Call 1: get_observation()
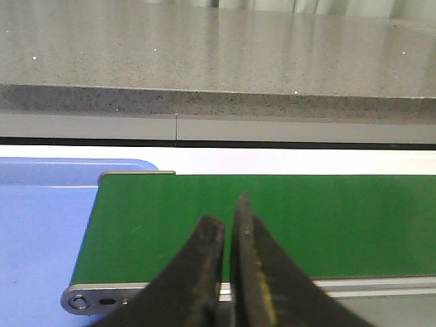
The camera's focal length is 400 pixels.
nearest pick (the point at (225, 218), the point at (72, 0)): The point at (225, 218).
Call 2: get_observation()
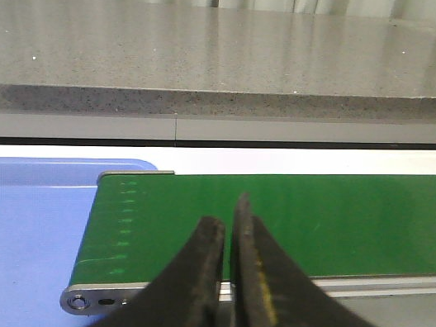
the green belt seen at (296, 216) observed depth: 39 centimetres.
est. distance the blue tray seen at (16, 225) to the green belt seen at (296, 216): 30 centimetres.
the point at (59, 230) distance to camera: 45 centimetres.
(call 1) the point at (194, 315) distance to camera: 7 centimetres.
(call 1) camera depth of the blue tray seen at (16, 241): 43 centimetres.
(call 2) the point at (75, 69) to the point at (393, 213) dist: 48 centimetres.
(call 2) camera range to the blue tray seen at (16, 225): 45 centimetres.
